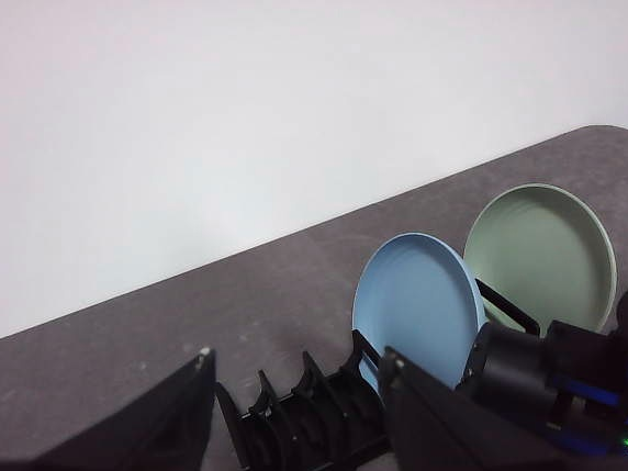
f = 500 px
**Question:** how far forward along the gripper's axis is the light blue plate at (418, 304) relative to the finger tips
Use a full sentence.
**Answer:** Measured along the approach axis, the fingertips are short of the light blue plate at (418, 304) by 389 mm.

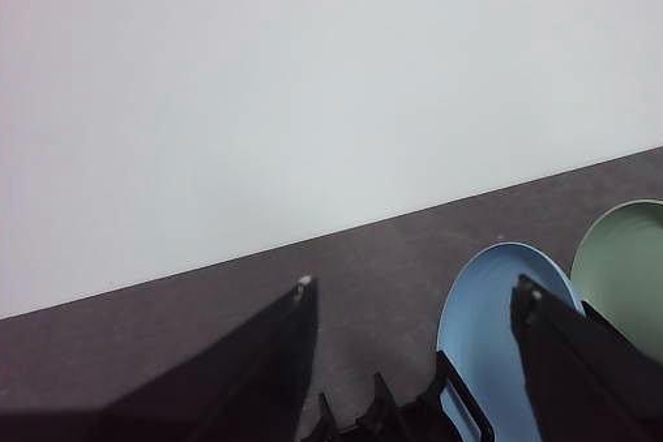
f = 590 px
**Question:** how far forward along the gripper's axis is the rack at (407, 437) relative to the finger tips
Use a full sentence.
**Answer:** Measured along the approach axis, the fingertips are short of the rack at (407, 437) by 280 mm.

